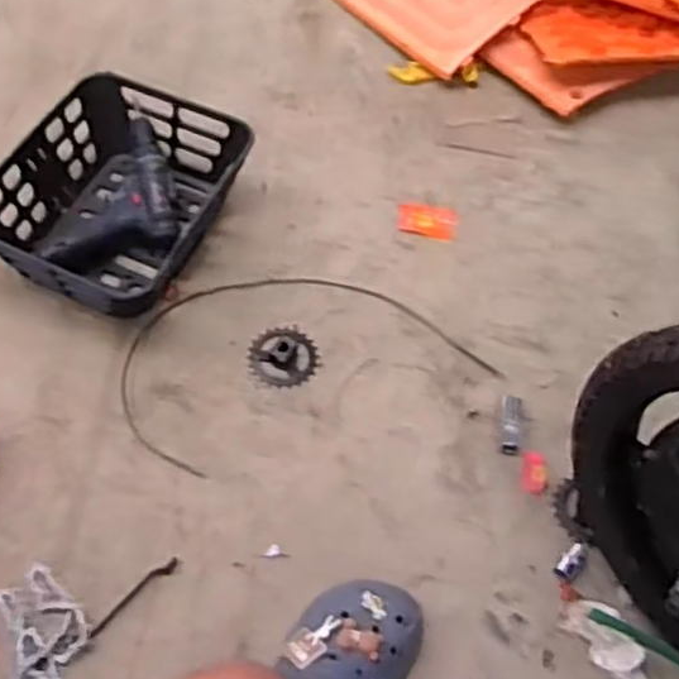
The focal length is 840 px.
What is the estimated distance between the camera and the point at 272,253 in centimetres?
110.4

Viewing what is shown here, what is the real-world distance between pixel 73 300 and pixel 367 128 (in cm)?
66.6

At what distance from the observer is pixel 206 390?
1008 mm

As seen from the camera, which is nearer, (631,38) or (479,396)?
(479,396)

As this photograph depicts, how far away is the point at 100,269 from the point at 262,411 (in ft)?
0.993

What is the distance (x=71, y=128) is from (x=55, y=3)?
35.9cm

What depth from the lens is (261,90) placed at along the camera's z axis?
1.289m

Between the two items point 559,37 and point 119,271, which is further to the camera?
point 559,37

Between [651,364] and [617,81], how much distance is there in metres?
0.688

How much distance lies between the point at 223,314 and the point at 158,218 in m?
0.150

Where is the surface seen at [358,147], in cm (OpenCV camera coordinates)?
(2.9, -31.2, 138.4)

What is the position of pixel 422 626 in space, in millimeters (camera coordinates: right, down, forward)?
(85, 295, 878)

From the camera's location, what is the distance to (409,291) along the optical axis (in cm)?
109.4

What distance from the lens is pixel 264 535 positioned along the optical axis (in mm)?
921

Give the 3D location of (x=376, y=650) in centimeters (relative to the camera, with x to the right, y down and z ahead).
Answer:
(3.4, 29.5, 80.7)

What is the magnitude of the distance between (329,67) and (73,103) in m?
0.408

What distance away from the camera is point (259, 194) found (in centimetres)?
117.9

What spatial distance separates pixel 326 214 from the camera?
1.152 m

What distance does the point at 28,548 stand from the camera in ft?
2.874

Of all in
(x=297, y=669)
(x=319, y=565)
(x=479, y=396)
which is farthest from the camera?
(x=479, y=396)

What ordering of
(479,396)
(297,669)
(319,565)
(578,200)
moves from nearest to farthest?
(297,669) → (319,565) → (479,396) → (578,200)

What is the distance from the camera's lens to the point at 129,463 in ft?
3.126

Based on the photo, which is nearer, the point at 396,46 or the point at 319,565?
the point at 319,565
